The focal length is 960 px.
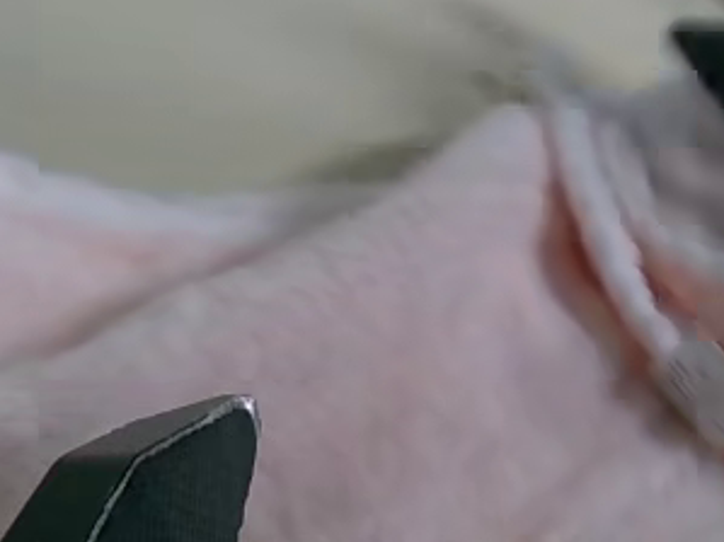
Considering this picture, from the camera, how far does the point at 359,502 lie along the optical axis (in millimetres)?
151

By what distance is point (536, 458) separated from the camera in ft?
0.57

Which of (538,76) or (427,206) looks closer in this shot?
(427,206)

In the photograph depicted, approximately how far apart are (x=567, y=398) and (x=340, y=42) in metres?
0.13

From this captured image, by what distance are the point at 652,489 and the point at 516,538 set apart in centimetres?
3.8

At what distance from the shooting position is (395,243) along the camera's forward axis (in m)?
0.18

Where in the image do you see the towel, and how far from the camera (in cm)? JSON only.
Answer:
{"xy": [337, 489], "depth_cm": 15.0}

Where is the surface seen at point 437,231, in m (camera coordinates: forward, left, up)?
(0.190, -0.015, 0.008)

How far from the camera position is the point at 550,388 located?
7.36 inches

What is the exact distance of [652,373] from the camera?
202 mm

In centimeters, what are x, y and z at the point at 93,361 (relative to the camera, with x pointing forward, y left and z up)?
(14.5, 3.9, -1.4)

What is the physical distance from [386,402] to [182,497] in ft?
0.26

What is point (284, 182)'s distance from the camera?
0.21 meters

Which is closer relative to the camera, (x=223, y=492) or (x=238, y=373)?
(x=223, y=492)

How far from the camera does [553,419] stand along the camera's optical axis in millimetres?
183

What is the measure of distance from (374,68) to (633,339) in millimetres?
112

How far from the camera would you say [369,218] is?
18.3 cm
